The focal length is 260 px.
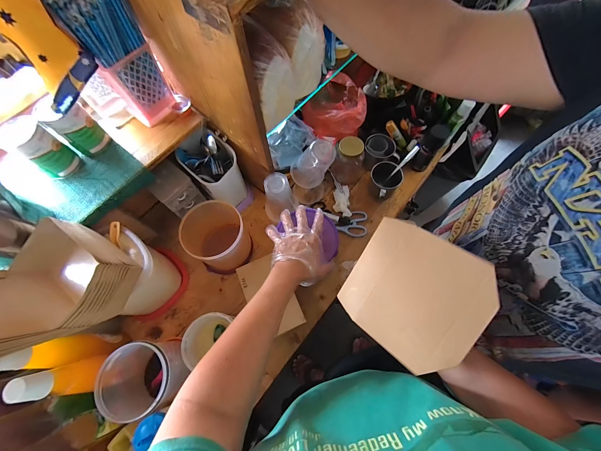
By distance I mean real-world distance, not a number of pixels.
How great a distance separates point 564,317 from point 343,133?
1.990ft

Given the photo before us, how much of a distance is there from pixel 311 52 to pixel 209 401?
1.887 feet

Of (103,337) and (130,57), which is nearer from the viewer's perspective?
(130,57)

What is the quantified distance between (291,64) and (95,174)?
0.474 metres

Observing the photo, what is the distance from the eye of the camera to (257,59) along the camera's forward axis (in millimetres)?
415

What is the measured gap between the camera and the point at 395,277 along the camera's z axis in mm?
411

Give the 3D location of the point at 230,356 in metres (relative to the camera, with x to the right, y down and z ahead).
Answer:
(-0.092, 0.173, 0.342)

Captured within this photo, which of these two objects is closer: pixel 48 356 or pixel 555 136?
pixel 555 136

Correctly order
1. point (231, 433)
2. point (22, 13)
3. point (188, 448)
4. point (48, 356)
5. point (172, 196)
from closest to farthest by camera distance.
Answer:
point (188, 448) < point (231, 433) < point (22, 13) < point (48, 356) < point (172, 196)

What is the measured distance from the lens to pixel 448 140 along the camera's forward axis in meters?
0.802

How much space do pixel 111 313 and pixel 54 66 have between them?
0.418 m

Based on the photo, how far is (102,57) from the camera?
461 millimetres

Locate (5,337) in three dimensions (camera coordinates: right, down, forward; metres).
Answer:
(-0.377, 0.144, 0.332)

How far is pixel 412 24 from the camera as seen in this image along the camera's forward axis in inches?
14.01

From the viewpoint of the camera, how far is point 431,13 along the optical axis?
0.344m

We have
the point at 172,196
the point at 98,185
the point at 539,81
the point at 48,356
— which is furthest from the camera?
the point at 172,196

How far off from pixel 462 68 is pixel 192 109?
0.552 meters

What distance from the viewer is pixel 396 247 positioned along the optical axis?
0.416m

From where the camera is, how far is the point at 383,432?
0.286 m

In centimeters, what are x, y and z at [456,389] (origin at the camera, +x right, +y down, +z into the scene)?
(23.5, 24.8, 39.1)

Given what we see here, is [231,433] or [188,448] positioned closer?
[188,448]

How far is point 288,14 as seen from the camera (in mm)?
436
